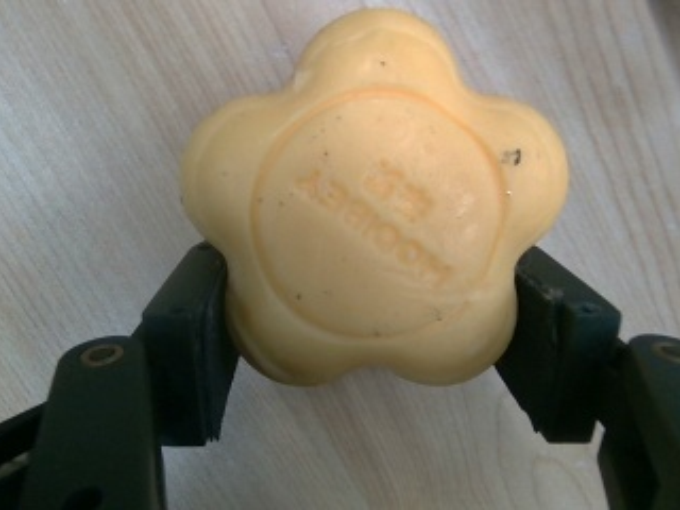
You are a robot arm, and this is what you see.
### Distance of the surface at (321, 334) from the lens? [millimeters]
Depth: 74 mm.

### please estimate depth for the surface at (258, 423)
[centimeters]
I'd say 11.7 cm.

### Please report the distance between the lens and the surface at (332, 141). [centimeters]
It's about 6.6 cm away.

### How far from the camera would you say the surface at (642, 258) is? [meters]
It's 0.116 m away.

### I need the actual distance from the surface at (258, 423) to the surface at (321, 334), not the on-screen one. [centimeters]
5.6 cm

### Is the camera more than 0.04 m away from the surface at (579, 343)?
yes

